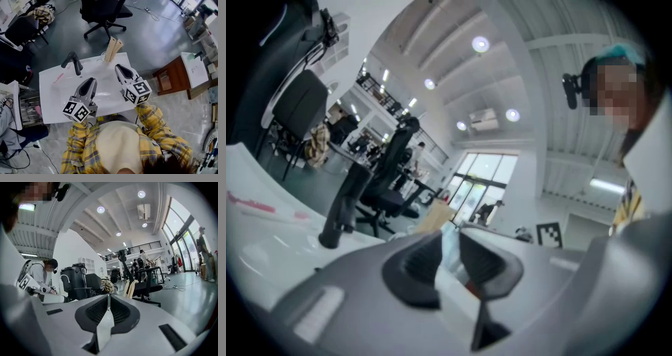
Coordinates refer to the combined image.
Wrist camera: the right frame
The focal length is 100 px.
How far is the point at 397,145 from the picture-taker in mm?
755

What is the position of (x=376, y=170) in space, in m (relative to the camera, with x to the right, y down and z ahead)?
(-0.599, -0.061, 0.746)

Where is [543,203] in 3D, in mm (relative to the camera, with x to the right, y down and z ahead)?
(2937, 797, 2616)

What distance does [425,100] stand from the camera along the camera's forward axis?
5.295 meters

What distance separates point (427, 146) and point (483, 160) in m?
3.364

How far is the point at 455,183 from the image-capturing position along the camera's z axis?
5.718 meters

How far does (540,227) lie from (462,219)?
15.000 ft

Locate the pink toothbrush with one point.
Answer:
[250, 203]

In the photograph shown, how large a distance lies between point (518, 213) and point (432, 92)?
7.380 m

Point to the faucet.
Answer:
[343,205]

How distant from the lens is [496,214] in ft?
11.168

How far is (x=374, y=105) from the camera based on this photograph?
3.633 metres

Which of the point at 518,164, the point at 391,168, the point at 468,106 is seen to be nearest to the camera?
the point at 391,168

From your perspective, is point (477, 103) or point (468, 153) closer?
point (477, 103)

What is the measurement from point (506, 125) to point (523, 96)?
166.6 centimetres

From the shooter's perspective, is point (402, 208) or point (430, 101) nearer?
point (402, 208)

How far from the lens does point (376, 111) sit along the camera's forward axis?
378.3 centimetres

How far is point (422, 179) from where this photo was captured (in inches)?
99.72

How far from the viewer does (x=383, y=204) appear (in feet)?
2.361
